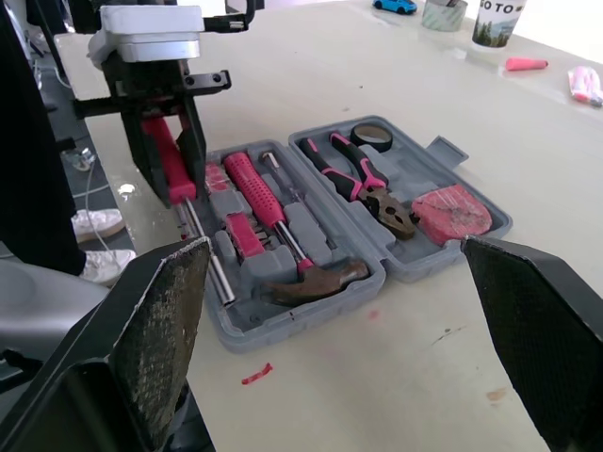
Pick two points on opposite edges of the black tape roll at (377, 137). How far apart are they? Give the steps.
True span: about 4.3 cm
Opposite edges: (351, 130), (392, 142)
Span in the image = sqrt((392 - 351)^2 + (142 - 130)^2) = 43 px
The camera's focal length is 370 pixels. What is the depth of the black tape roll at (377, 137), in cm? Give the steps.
Distance = focal length * true span / span in the image = 370 * 4.3 / 43 = 37.0 cm
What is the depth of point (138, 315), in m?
0.062
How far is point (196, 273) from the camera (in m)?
0.091
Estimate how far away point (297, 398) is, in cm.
21.4
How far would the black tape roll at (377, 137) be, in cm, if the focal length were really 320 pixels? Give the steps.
Distance = focal length * true span / span in the image = 320 * 4.3 / 43 = 32.0 cm
